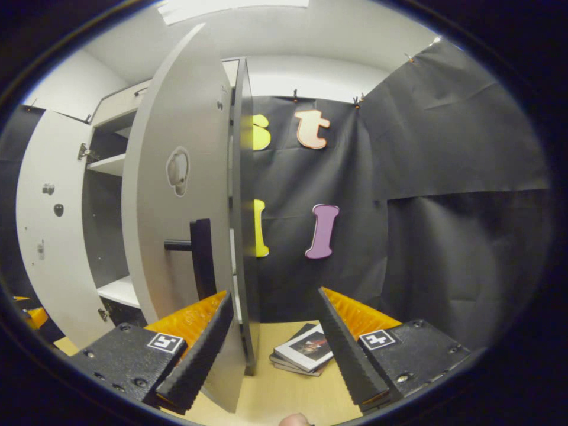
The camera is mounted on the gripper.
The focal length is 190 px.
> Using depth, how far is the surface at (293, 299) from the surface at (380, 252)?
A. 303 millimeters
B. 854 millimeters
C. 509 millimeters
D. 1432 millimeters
C
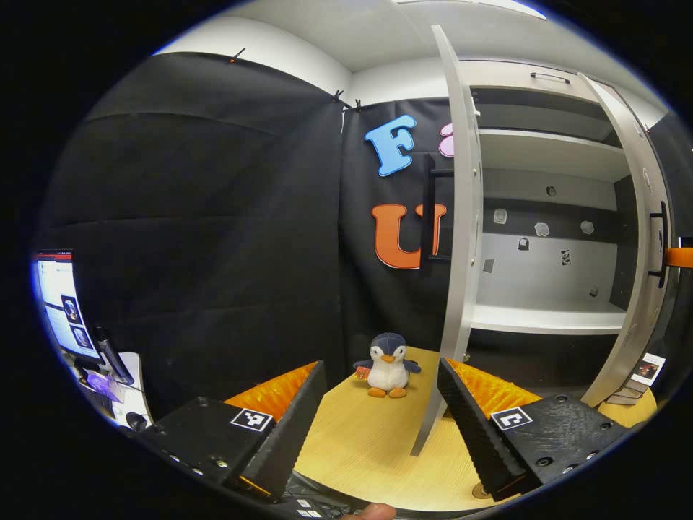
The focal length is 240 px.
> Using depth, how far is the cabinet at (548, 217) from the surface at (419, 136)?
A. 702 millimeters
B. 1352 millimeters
A
